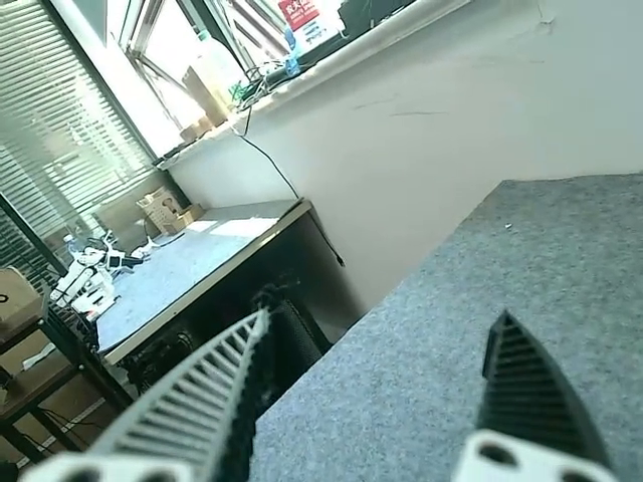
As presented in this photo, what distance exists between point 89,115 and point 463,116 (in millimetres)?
2050

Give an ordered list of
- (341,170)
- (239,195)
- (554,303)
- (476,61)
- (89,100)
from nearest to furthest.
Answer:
(554,303)
(476,61)
(341,170)
(239,195)
(89,100)

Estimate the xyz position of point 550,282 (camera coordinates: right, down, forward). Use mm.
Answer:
(198, 35, 390)

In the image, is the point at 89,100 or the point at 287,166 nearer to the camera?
the point at 287,166

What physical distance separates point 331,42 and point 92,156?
1751mm

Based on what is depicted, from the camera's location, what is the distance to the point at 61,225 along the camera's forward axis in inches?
85.32

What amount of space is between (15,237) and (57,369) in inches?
34.67

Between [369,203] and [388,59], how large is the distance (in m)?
0.333

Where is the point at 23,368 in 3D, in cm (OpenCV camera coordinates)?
(-99.4, 42.4, 152.7)

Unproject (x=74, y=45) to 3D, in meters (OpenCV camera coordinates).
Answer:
(-1.146, -0.921, 2.132)

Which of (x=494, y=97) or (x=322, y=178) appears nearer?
(x=494, y=97)

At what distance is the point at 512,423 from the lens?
8.5 cm

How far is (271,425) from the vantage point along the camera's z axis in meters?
0.413

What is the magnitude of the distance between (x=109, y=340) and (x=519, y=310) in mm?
931

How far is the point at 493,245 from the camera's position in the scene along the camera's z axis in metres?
0.476

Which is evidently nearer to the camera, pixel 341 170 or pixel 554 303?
pixel 554 303

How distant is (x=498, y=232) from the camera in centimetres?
49.4

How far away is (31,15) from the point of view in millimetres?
2040

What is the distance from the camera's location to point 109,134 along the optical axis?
7.328 ft

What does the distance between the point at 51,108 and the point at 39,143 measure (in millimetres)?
168

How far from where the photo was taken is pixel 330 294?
1.407 metres

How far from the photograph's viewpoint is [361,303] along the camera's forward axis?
1304mm

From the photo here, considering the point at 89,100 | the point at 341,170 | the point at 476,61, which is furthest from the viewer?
the point at 89,100
